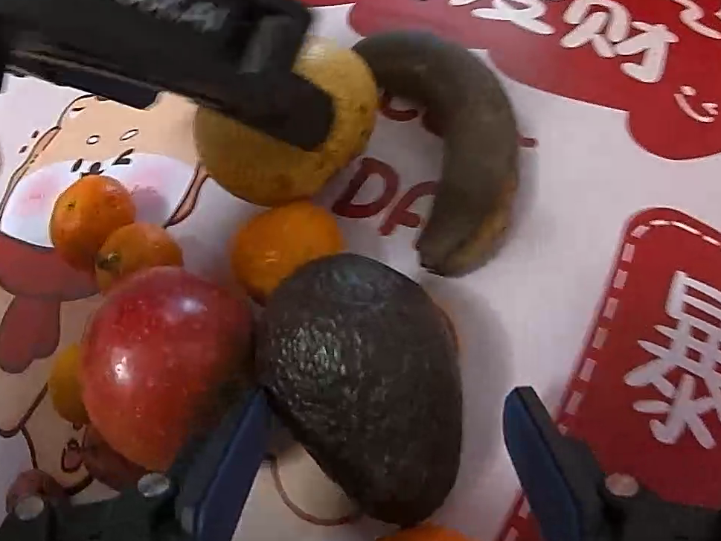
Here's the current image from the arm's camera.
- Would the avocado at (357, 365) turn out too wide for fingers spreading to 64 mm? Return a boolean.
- false
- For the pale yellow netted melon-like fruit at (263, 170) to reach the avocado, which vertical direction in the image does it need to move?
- down
